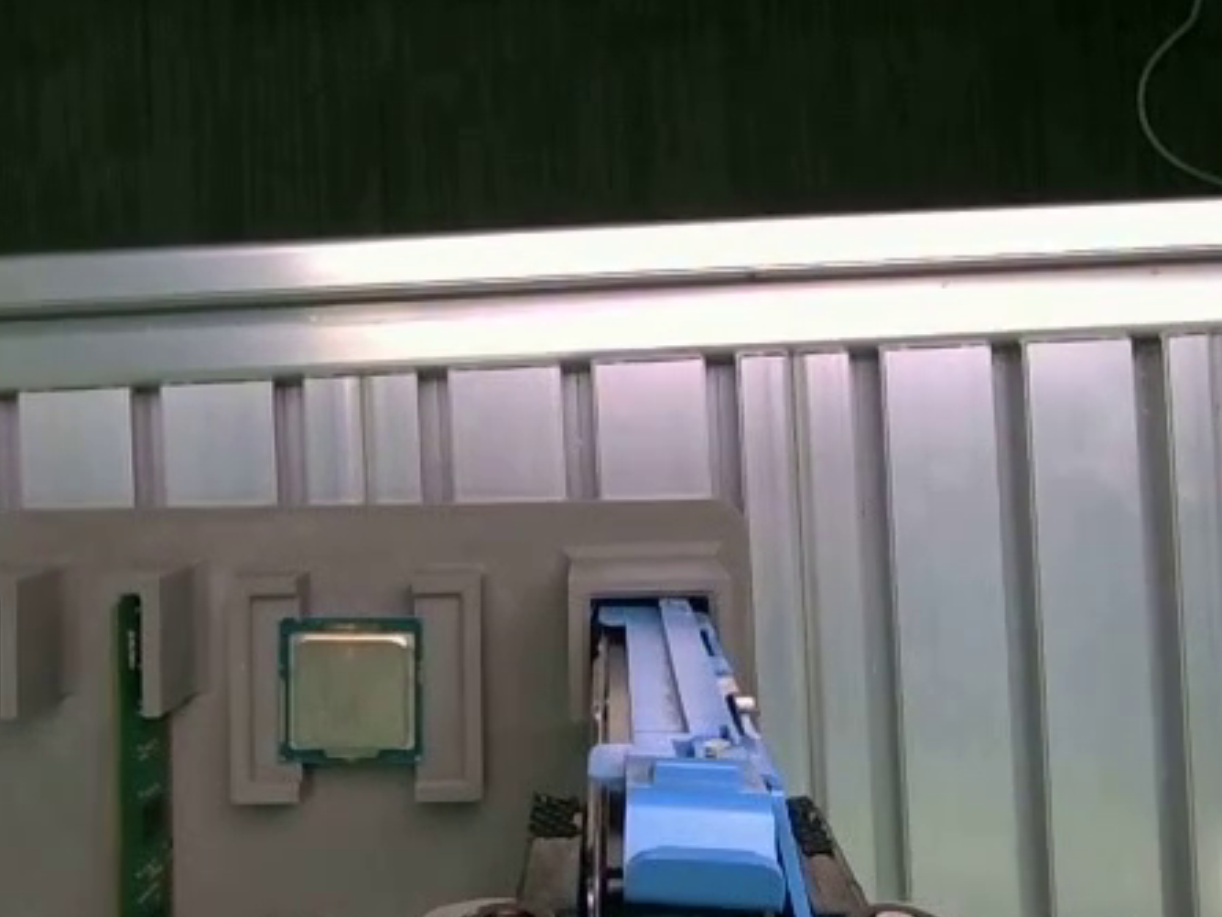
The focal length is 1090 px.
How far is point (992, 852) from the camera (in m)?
0.297
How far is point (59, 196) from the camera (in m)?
1.114
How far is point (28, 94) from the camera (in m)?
1.114
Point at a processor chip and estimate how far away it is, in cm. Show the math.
Pixel: (352, 687)
Opposite edges: (350, 619), (350, 761)
Span in pixels = 761 − 619 = 142 px
Actual span ≈ 3.6 cm
Depth = focal length × actual span ÷ span in pixels = 1090 × 3.6 ÷ 142 = 27.6 cm
